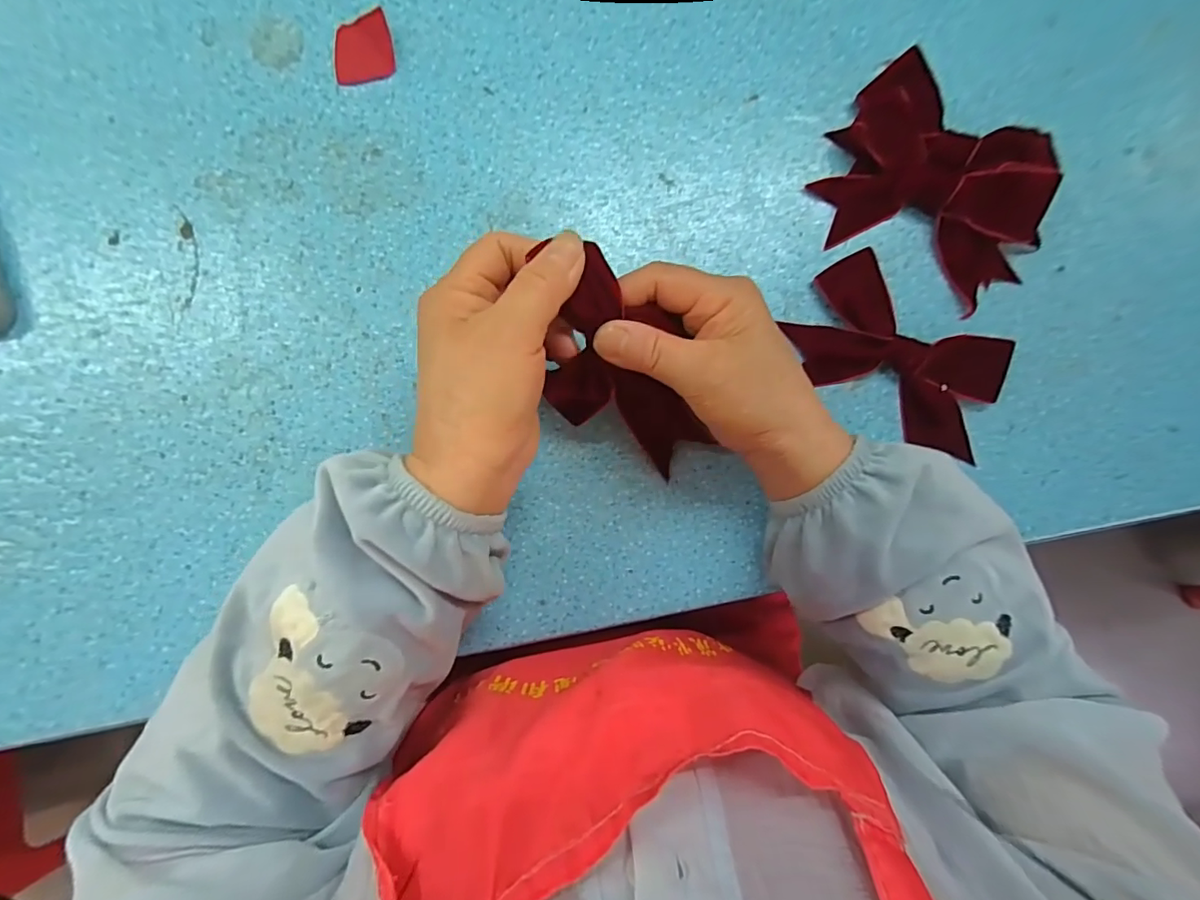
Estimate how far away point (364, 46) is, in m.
0.304
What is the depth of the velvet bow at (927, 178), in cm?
32.6
